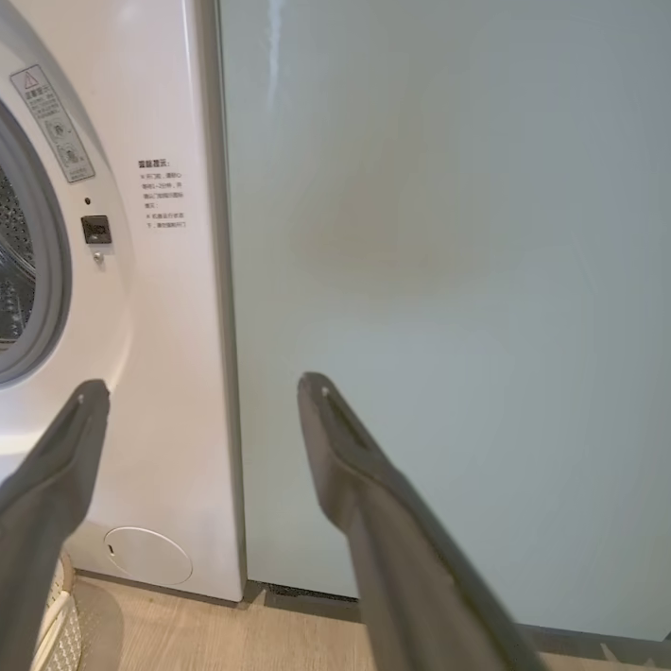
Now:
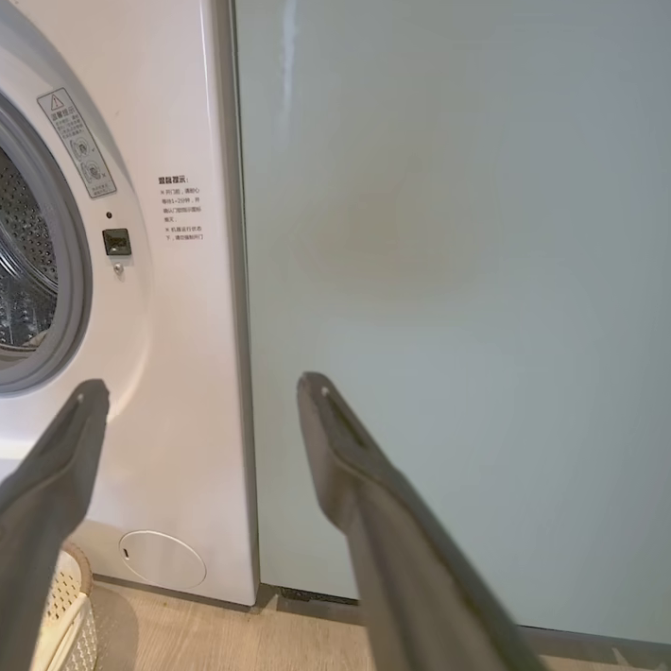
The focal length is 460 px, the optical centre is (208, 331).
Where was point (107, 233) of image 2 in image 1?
[86, 220]
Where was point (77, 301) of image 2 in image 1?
[56, 291]
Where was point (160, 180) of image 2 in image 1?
[140, 164]
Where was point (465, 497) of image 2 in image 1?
[456, 494]
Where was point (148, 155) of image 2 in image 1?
[128, 137]
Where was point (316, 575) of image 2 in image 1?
[304, 571]
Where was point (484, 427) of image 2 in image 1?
[476, 424]
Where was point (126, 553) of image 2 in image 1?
[110, 549]
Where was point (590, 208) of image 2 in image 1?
[592, 196]
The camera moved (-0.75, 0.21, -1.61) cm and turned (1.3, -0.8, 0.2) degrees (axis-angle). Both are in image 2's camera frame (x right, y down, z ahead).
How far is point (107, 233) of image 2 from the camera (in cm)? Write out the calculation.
In image 1: (86, 220)
Lens distortion: small
Without the rotation = (86, 220) rotated by (-1.3, 0.8, -0.2) degrees = (93, 232)
Shift in x = 93 - 107 = -14 px
Pixels from centre = 93 - 208 = -115 px
Depth = (focal length · move right - pixels from centre · move ahead) / shift = (460 · (-0.75) - (-115) · (-1.61)) / (-14) = (-345 - 185.15) / (-14) = -530.15 / (-14) = 37.9 cm
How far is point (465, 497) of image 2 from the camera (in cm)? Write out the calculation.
In image 1: (456, 494)
Lens distortion: small
Without the rotation = (456, 494) rotated by (-1.3, 0.8, -0.2) degrees = (467, 506)
Shift in y = 506 - 497 = 9 px, too small to triangulate
Depth ≈ 40.0 cm
